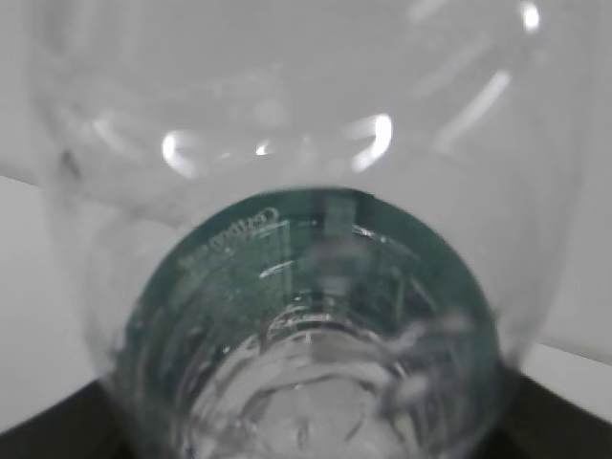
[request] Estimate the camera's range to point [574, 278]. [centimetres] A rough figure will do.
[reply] 47 cm
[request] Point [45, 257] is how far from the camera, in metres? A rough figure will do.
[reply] 0.48 m
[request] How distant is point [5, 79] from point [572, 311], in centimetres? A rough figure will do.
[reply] 63 cm
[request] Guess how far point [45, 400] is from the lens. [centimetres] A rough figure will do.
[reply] 37 cm
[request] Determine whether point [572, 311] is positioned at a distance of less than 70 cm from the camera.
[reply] yes
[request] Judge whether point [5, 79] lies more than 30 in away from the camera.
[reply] no
